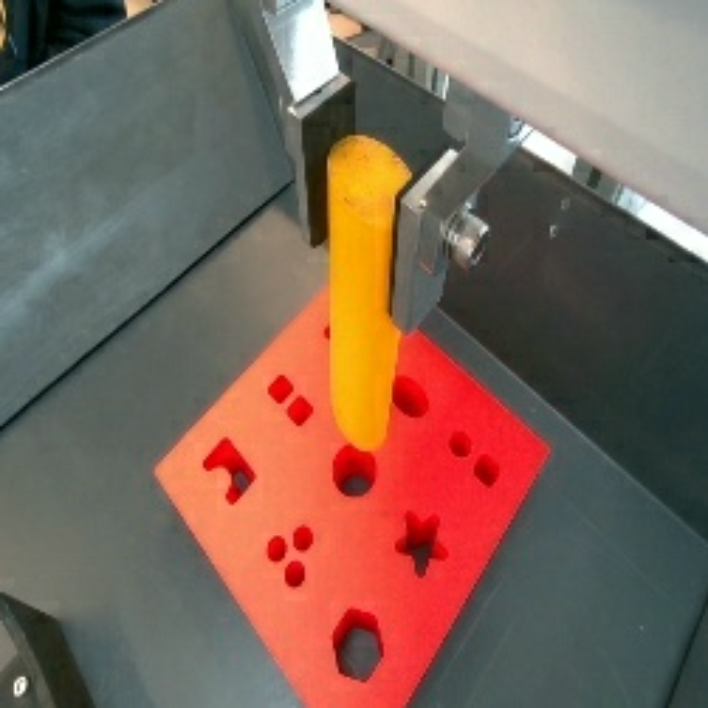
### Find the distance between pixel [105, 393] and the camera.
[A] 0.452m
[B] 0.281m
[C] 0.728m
A

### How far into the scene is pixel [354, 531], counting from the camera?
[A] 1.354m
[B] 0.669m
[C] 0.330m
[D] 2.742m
C

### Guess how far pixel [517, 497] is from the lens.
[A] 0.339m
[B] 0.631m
A

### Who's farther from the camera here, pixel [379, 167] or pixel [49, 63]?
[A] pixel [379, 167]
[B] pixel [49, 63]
B

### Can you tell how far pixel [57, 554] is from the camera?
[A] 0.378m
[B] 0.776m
A

